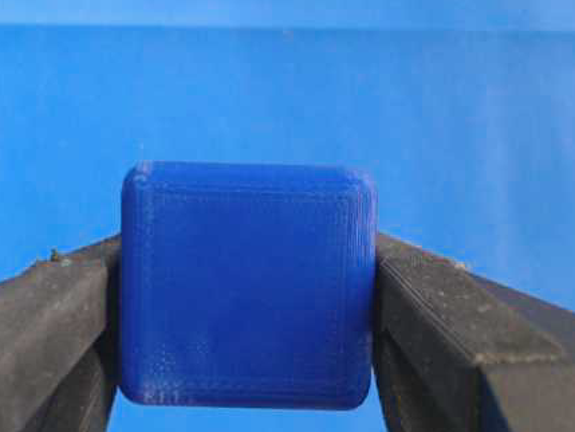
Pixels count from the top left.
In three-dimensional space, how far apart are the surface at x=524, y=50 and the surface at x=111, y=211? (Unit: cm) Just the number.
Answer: 18.0
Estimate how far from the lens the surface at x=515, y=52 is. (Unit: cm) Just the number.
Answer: 35.5
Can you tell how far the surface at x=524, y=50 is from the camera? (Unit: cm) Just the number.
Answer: 35.5
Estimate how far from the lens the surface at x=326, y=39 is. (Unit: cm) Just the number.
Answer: 34.8
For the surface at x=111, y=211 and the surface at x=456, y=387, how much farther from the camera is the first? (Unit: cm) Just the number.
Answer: 23.2
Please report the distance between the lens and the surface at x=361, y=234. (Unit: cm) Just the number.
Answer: 13.9
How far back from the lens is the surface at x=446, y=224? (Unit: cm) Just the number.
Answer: 34.7
